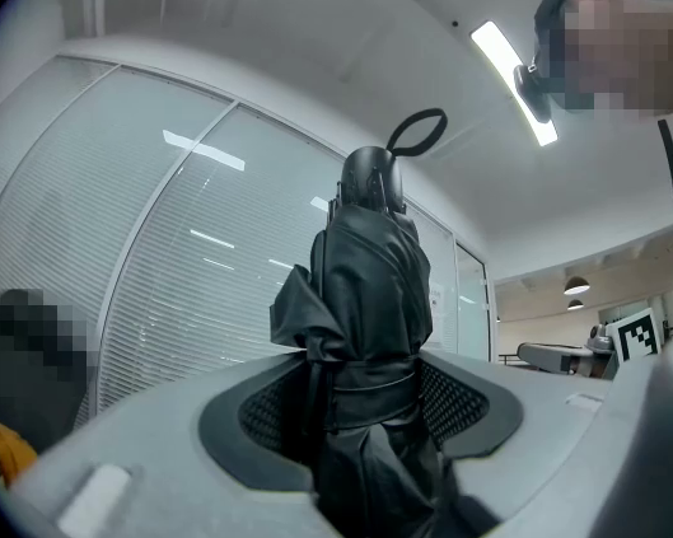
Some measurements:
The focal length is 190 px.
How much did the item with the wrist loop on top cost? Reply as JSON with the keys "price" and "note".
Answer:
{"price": null, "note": "The price can't be told from the photo."}
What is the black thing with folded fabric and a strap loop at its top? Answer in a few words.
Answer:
A folded umbrella.
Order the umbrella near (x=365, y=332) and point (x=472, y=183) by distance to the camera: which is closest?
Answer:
The umbrella near (x=365, y=332).
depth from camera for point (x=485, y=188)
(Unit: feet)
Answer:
About 6.6 ft.
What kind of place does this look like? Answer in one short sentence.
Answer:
It looks like an indoor office or lab space with glass partitions and ceiling lights.
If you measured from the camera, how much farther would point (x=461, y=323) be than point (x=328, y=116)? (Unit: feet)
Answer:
About 1.0 ft.
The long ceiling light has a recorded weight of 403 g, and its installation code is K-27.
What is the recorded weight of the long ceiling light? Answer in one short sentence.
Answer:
The long ceiling light has a recorded weight of 403 g.
